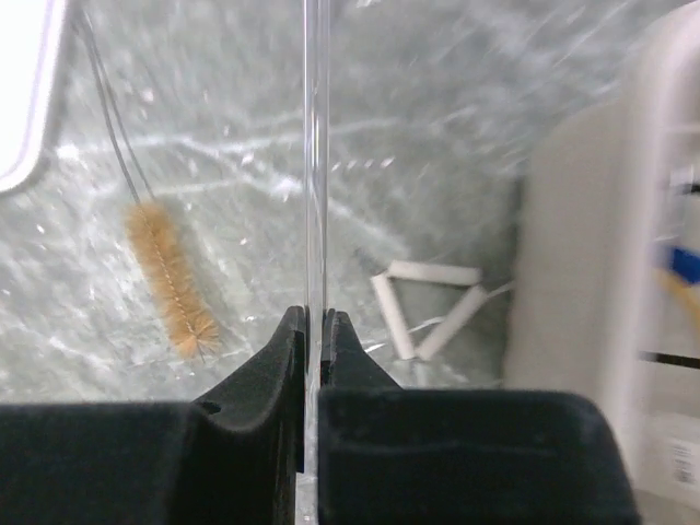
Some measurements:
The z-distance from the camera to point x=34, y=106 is 259 millimetres.
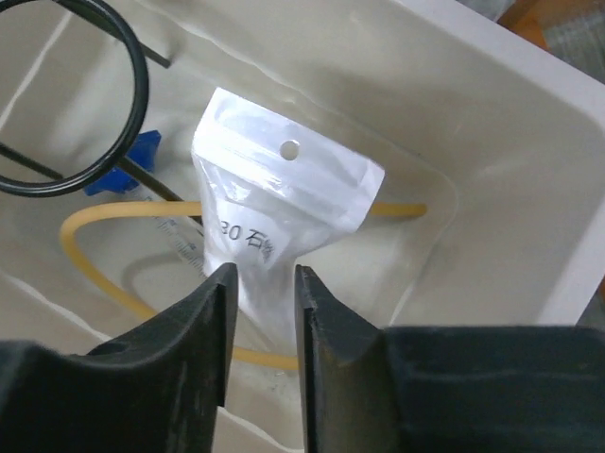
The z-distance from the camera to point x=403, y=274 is 279 millimetres.
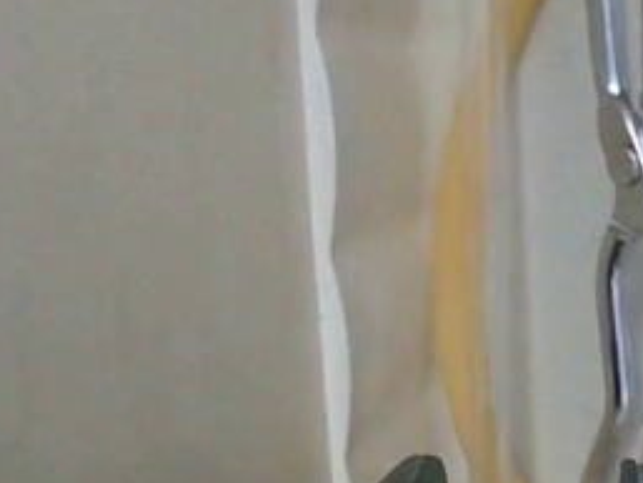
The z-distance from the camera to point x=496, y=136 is 183 millimetres.
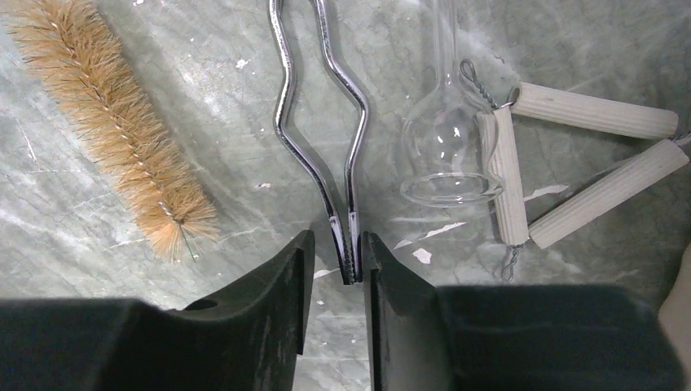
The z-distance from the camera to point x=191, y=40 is 122 millimetres.
